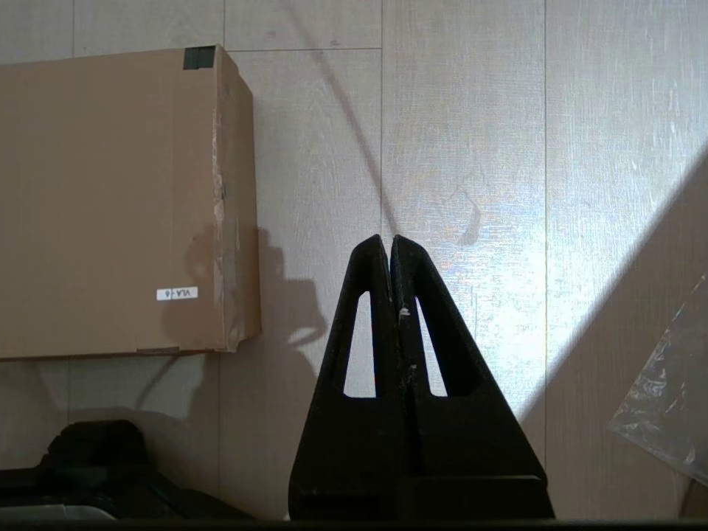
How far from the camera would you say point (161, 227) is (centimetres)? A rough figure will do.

46 cm or so.

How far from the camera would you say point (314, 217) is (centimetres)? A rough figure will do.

59 cm or so.

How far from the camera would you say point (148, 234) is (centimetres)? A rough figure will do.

46 cm or so.

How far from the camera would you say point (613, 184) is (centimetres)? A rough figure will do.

57 cm or so.

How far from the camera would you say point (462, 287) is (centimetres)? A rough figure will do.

58 cm or so.

